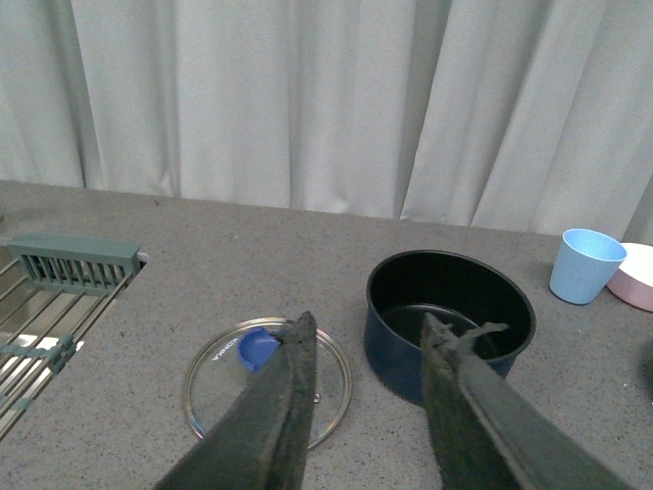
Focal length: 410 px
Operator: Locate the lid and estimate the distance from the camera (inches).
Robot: 229,361, 17.3 in
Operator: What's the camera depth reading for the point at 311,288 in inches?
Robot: 21.8 in
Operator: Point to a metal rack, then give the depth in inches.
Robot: 50,306, 23.2 in
